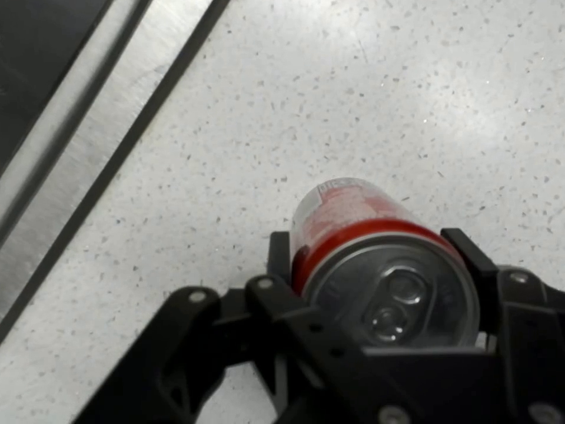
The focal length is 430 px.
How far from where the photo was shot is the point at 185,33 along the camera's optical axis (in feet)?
0.703

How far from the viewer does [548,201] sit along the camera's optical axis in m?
0.242

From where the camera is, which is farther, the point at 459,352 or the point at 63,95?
the point at 63,95

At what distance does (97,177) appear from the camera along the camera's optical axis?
0.736 feet

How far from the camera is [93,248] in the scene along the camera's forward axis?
0.787 feet

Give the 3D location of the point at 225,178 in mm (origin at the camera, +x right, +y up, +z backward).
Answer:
(-31, 18, -235)

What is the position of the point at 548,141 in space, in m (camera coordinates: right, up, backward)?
(0.146, 0.039, -0.237)

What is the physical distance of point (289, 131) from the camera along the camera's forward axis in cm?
23.1

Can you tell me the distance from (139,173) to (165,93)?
0.044m

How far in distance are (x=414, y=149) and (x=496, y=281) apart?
12.1cm

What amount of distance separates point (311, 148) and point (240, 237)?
0.204 feet

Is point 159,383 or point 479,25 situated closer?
point 159,383

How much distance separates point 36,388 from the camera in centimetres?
25.5

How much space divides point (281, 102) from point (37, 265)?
0.517 ft

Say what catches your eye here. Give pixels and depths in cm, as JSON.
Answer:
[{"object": "sink", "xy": [110, 118], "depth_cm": 21.8}]

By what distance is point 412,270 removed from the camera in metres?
0.134

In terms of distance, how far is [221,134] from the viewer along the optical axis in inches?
9.09

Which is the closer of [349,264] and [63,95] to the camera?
[349,264]
